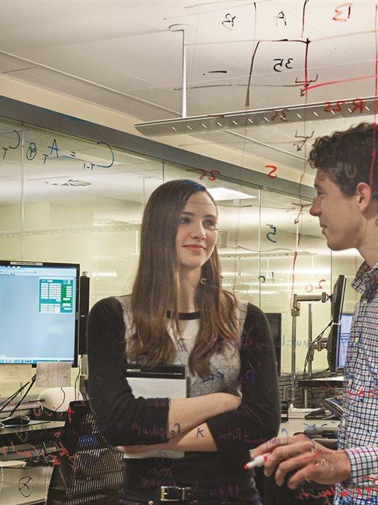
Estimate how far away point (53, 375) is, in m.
2.783
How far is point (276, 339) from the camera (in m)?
1.621
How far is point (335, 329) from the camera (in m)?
1.526
